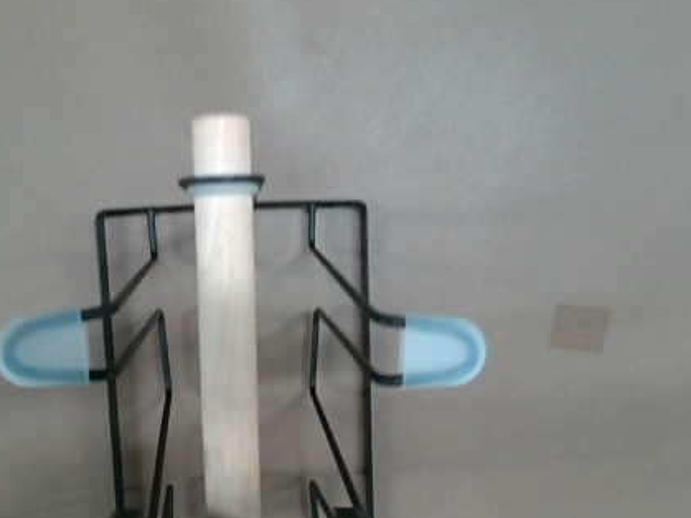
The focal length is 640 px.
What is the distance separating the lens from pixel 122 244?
0.308 m

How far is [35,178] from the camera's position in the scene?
30.1 cm

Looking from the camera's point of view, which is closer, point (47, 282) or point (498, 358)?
point (47, 282)

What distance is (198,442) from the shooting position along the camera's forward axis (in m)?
0.315

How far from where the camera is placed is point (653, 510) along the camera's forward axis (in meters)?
0.356

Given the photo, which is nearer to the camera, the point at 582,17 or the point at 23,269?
the point at 23,269

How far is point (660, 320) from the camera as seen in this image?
352 millimetres

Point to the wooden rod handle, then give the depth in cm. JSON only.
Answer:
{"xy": [228, 391], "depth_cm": 15.1}

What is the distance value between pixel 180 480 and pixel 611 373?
0.233 m

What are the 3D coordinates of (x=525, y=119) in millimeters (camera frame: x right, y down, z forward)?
(89, -69, 336)

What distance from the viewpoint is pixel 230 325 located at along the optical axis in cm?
15.1

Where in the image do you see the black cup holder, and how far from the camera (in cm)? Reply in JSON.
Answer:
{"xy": [112, 400], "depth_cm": 30.7}

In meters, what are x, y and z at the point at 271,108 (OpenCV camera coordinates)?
(-0.037, -0.074, 0.317)

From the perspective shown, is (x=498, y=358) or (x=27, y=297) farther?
(x=498, y=358)

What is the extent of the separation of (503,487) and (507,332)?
0.084 metres

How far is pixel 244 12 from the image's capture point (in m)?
0.313

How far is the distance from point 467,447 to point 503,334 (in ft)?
0.206

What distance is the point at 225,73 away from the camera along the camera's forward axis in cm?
31.3

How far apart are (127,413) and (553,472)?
0.227 metres
